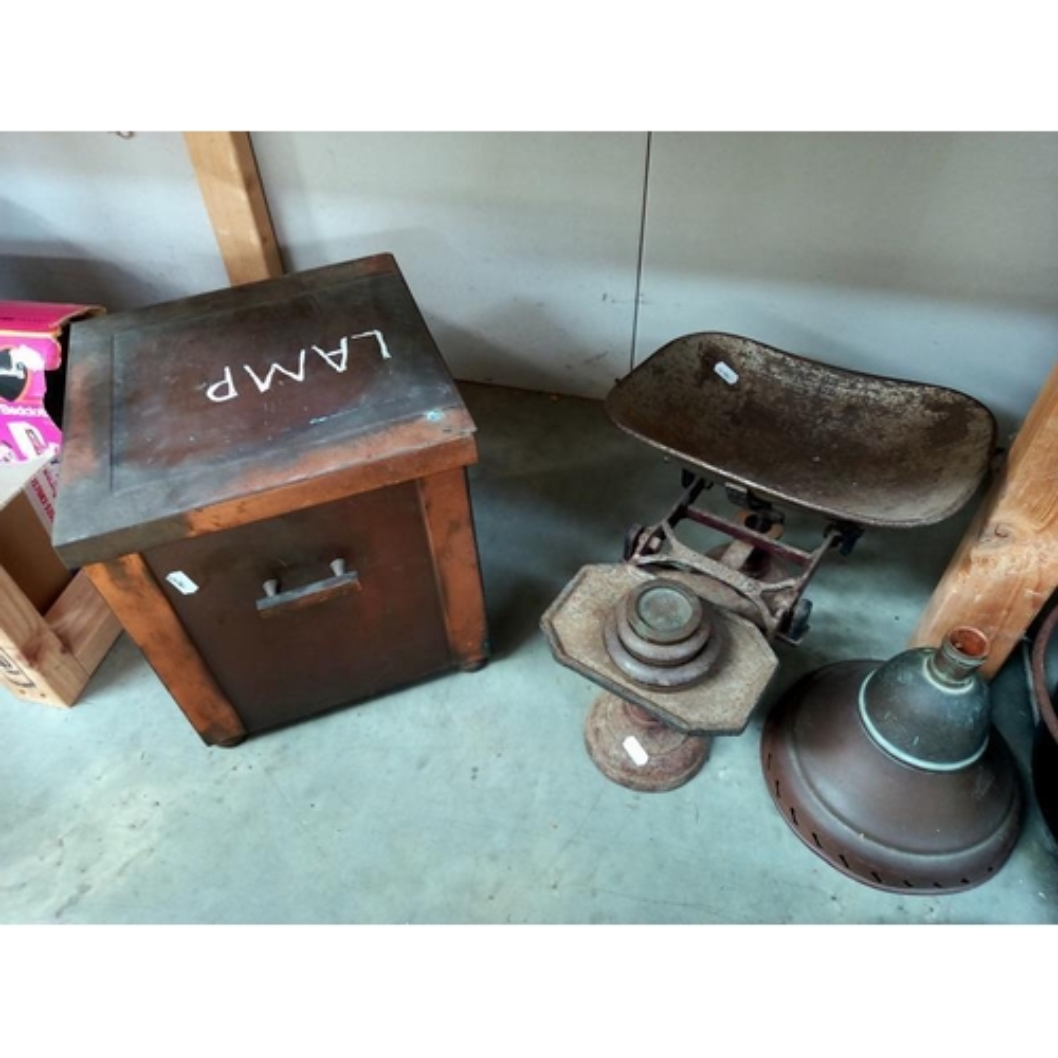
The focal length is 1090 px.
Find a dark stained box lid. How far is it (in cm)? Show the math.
Location: (248, 407)
Edge pixels: (62, 466), (439, 356)
Apparent span = sqrt((439 - 62)^2 + (466 - 356)^2) = 393 px
True span ≈ 29.5 cm
Distance from the camera = focal length * true span / apparent span = 1090 * 29.5 / 393 = 81.8 cm
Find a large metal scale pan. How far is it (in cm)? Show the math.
Location: (809, 430)
Edge pixels: (614, 388), (987, 468)
Apparent span = sqrt((987 - 614)^2 + (468 - 388)^2) = 381 px
True span ≈ 34.8 cm
Distance from the camera = focal length * true span / apparent span = 1090 * 34.8 / 381 = 99.6 cm
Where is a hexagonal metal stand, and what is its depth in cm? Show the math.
Location: (642, 709)
Edge pixels: (559, 595), (712, 735)
Apparent span = sqrt((712 - 559)^2 + (735 - 595)^2) = 207 px
True span ≈ 16.4 cm
Distance from the camera = focal length * true span / apparent span = 1090 * 16.4 / 207 = 86.4 cm
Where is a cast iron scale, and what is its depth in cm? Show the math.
Location: (758, 578)
Edge pixels: (589, 752), (868, 375)
Apparent span = sqrt((868 - 589)^2 + (752 - 375)^2) = 469 px
True span ≈ 40.2 cm
Distance from the camera = focal length * true span / apparent span = 1090 * 40.2 / 469 = 93.4 cm
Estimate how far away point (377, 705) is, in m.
0.983
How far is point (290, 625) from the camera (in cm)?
86.9
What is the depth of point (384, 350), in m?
0.865
